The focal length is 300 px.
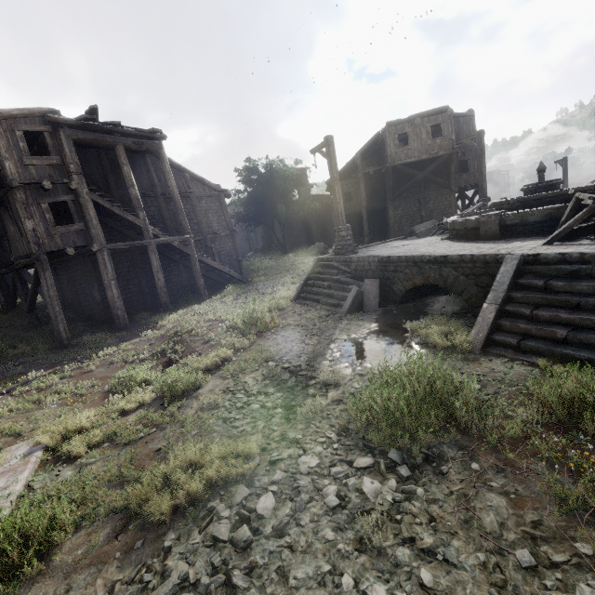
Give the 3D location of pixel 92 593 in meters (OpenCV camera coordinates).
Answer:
(-1.92, 2.77, 2.78)

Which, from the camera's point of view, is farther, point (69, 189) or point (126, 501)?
point (69, 189)

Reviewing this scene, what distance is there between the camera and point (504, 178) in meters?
65.8

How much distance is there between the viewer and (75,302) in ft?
55.5

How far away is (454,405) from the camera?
4.12m

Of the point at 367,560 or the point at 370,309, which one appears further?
the point at 370,309

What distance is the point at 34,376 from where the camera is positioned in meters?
9.91

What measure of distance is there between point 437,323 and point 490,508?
4807 millimetres

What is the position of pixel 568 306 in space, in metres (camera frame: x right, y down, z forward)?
(4.72, 0.15, 5.18)

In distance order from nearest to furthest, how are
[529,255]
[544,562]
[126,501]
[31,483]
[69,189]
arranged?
[544,562], [126,501], [31,483], [529,255], [69,189]

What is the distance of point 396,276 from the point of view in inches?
368

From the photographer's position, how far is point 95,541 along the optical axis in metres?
3.25

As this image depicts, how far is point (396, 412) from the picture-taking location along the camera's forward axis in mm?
3873

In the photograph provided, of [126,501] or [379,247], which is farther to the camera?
[379,247]

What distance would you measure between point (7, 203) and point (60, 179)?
219cm

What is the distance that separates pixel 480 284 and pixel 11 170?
662 inches

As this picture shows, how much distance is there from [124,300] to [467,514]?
1775cm

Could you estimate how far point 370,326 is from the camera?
323 inches

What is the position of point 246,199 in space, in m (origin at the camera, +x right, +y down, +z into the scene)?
(-5.52, -10.69, 32.44)

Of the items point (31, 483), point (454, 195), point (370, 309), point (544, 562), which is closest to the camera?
point (544, 562)

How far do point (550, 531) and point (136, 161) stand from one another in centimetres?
2120

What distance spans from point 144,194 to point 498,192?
72113 millimetres

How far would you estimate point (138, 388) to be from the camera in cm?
805
